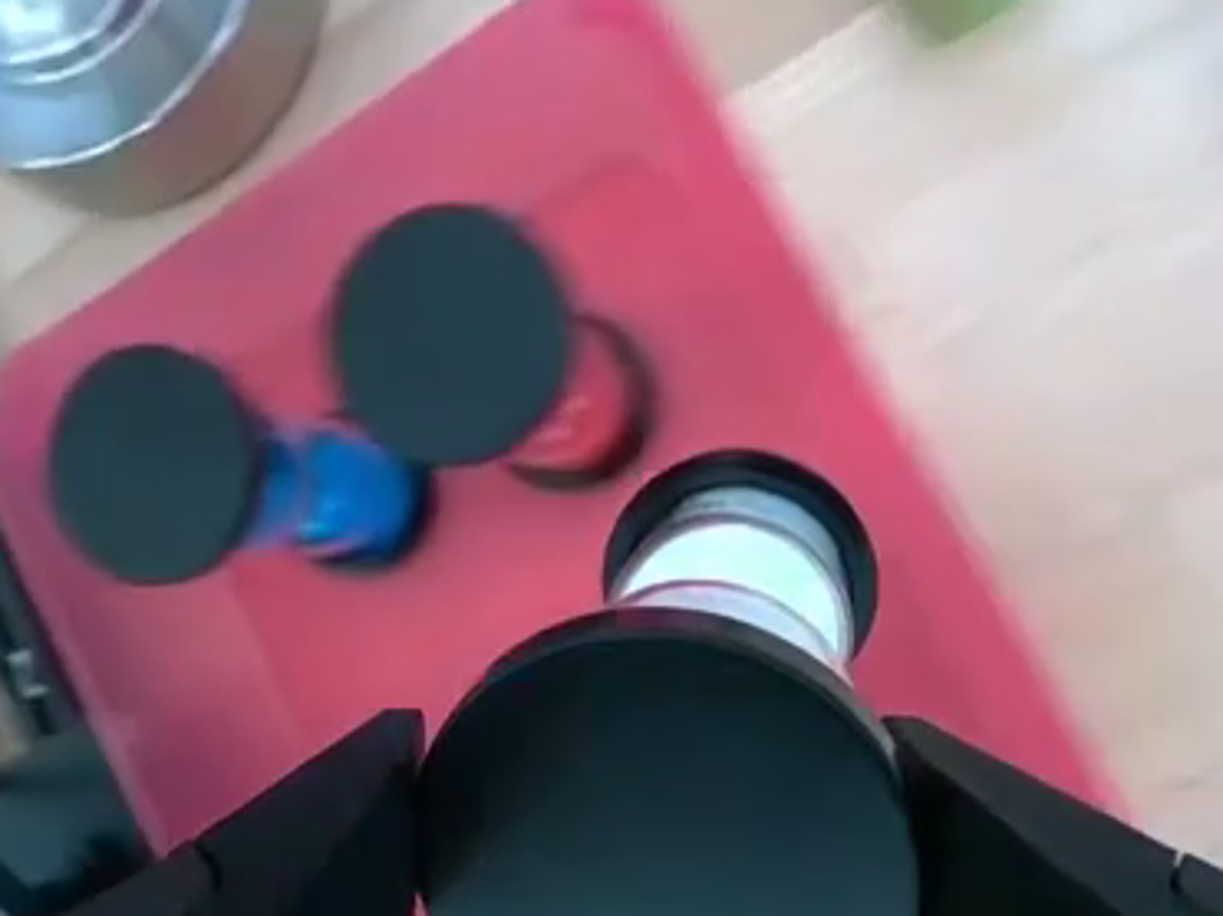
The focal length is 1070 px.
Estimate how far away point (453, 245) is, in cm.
18.5
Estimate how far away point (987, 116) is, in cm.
25.9
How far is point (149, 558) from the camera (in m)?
0.204
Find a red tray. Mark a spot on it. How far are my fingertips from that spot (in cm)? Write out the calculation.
Where the fingertips would meet: pixel (645, 760), depth ≈ 11.0 cm
Red tray: pixel (555, 123), depth ≈ 26.2 cm
Ahead = object depth - fingertip depth = 26.2 - 11.0 = 15.2 cm
Right of the fingertips ≈ -0.8 cm
Down from the fingertips ≈ -13.0 cm
Straight-line distance = sqrt(ahead^2 + right^2 + down^2) = sqrt(15.2^2 + (-0.8)^2 + (-13.0)^2) = 20.0 cm
